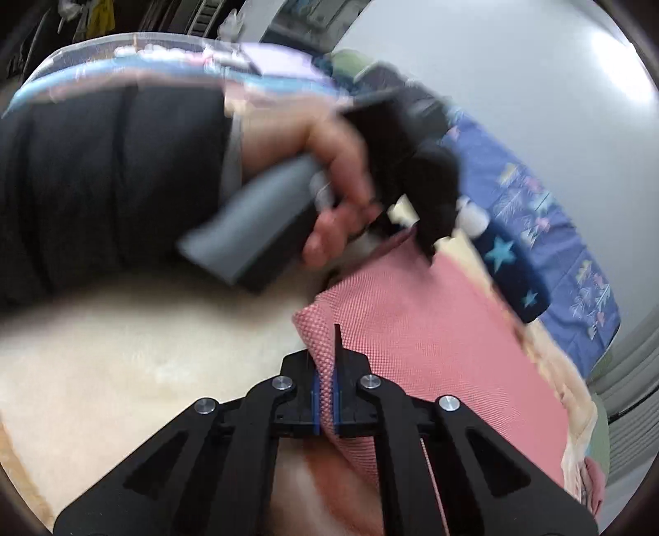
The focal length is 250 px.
Camera distance of the surface at (226, 292)?
Answer: 122 mm.
How much extra distance from the camera does the surface at (420, 364) have compared with the surface at (233, 407)?
Answer: 66 mm.
Tell me the distance from the viewpoint to the surface at (249, 61).
Answer: 555 mm.
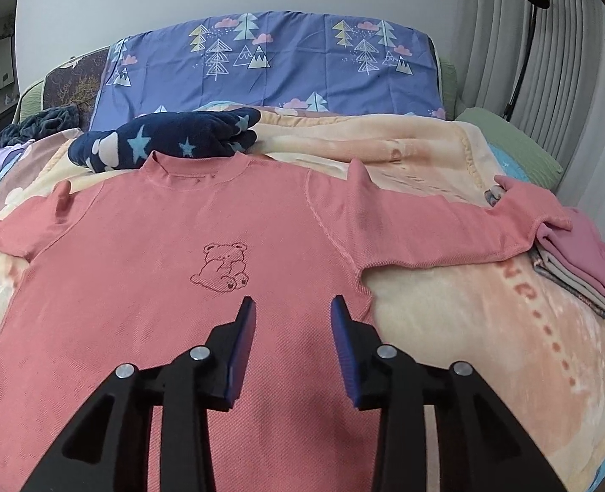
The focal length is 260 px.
Camera distance of the surface at (436, 358)?
Answer: 160 mm.
How much extra distance from the camera does the surface at (319, 144) have compared with the surface at (360, 174)?
Answer: 197 mm.
Tell me the distance from the viewpoint to the surface at (141, 287).
Answer: 197 mm.
